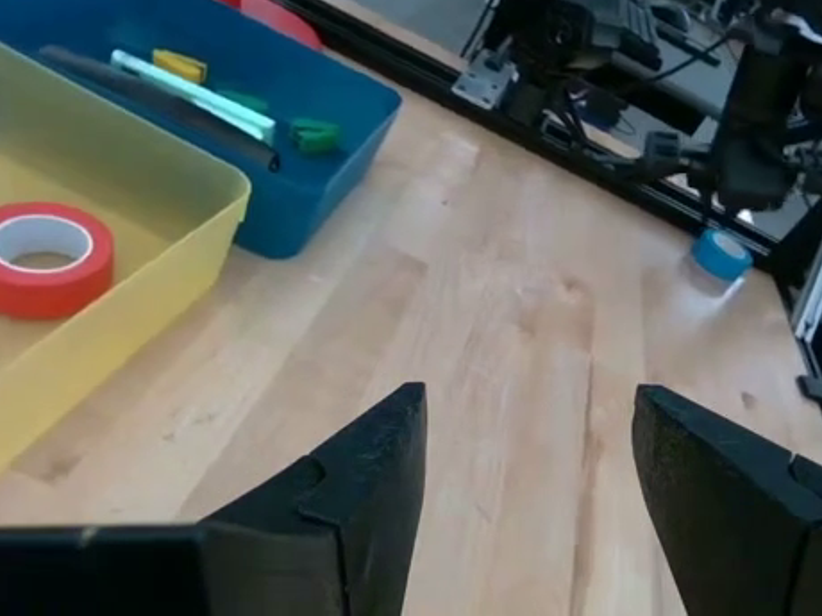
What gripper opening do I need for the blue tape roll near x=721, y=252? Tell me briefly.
I'd estimate 5.9 centimeters.

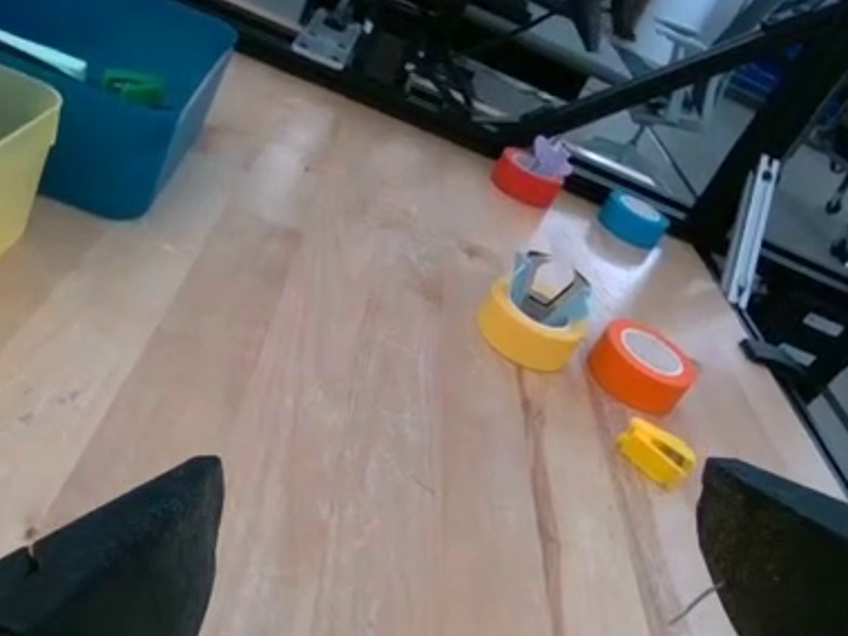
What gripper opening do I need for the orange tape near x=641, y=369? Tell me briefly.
I'd estimate 5.9 centimeters.

